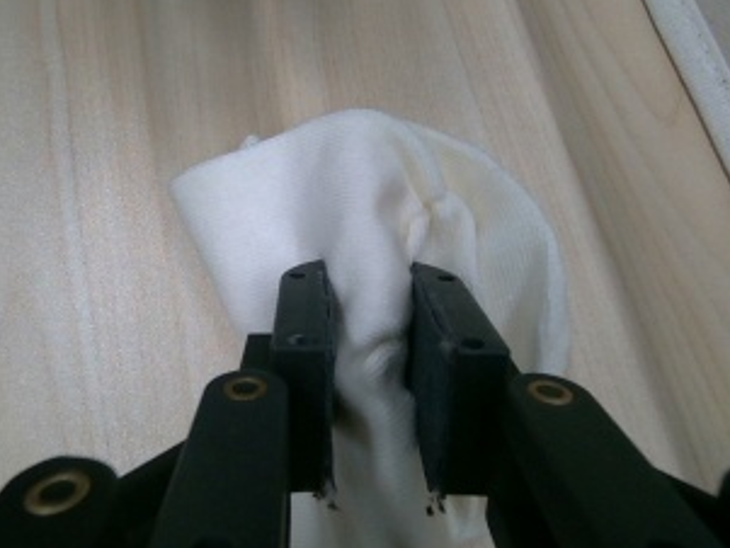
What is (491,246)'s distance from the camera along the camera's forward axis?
91 millimetres

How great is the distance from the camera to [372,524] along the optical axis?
81 mm

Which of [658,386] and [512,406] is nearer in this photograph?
[512,406]

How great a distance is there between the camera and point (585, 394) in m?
0.071

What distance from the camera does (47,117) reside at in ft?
0.418

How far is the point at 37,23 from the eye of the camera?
135 millimetres

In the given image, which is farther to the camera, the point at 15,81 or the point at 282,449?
the point at 15,81

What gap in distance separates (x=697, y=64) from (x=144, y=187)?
14.4 cm

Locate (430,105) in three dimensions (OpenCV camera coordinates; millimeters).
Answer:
(17, -44, 138)

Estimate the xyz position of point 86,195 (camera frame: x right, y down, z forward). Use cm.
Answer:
(-6.8, -1.9, 12.2)

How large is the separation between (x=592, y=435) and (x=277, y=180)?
5.9 cm

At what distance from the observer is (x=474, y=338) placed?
73 mm

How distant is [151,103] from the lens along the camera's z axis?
5.17 inches

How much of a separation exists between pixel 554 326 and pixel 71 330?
0.333 ft

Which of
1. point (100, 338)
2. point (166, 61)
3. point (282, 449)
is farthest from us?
point (166, 61)

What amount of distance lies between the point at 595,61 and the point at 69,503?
155mm

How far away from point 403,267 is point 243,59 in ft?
0.283

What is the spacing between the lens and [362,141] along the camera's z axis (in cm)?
8.3

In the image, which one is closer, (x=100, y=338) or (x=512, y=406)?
(x=512, y=406)

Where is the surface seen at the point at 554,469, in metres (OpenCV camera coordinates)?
(0.020, 0.021, 0.058)

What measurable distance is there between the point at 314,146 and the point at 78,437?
0.080 m

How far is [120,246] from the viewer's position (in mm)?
120

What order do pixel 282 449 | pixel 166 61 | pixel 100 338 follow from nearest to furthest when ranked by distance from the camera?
pixel 282 449 → pixel 100 338 → pixel 166 61
